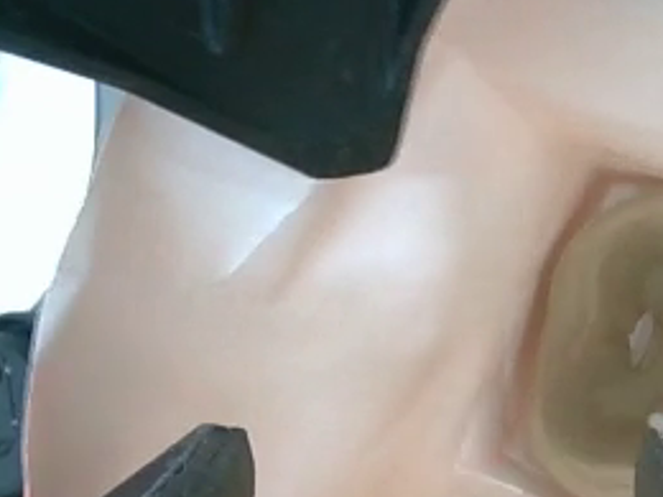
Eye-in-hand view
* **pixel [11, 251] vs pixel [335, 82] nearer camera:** Pixel [335, 82].
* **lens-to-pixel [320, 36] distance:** 0.123 metres.
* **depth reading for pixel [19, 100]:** 0.565 metres.
